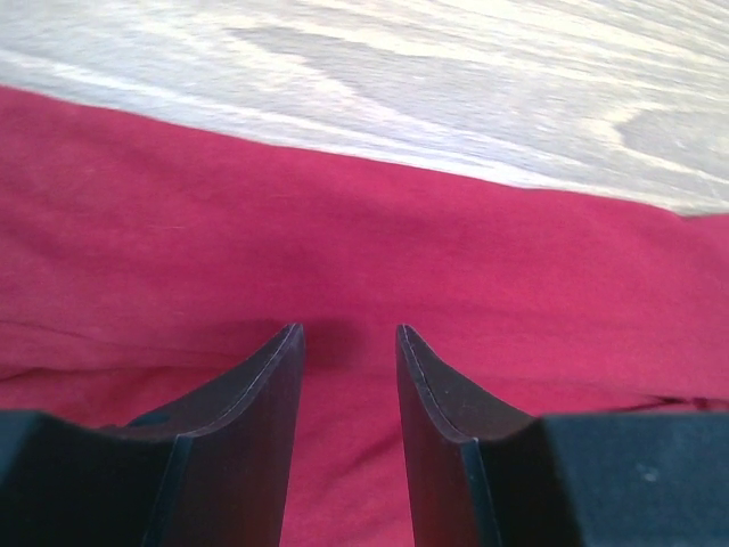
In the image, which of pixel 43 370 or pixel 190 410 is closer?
pixel 190 410

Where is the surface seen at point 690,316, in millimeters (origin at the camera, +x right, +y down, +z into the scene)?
(176, 20, 240)

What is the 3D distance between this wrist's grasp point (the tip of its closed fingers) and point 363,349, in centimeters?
4.0

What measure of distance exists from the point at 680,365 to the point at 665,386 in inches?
0.97

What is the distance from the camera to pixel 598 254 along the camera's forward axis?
221 millimetres

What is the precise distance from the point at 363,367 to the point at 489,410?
0.116 metres

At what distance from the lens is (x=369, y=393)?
0.633 ft

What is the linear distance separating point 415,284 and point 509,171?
7.3cm

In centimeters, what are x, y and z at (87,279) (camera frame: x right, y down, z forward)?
(-9.7, 0.0, 15.4)

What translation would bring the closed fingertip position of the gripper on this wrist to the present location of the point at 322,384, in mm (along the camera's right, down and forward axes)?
(-12, 25, 38)

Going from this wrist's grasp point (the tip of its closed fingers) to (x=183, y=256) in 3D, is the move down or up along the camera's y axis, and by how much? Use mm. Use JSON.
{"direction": "up", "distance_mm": 27}

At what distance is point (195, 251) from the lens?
0.165 m

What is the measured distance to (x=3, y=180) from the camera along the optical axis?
5.77 inches

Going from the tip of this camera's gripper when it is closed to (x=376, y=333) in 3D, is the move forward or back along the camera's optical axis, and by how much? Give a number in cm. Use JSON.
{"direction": "forward", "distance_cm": 4.0}

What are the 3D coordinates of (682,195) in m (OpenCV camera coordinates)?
(0.175, -0.046, 0.245)

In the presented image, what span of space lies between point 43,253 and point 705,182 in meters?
0.321

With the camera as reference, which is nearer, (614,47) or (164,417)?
(164,417)

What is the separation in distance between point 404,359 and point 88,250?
119mm

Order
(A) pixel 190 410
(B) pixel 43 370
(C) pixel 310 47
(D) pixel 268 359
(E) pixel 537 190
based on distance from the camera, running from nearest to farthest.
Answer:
(A) pixel 190 410
(D) pixel 268 359
(B) pixel 43 370
(C) pixel 310 47
(E) pixel 537 190

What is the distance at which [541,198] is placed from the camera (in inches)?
8.28

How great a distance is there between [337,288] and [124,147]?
0.093 m

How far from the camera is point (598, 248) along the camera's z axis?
0.725ft

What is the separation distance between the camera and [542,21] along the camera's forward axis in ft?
0.690

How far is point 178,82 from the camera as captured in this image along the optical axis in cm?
16.5

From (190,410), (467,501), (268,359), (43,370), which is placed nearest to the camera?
(467,501)

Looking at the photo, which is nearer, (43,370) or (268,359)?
(268,359)

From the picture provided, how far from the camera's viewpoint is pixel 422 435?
0.079m
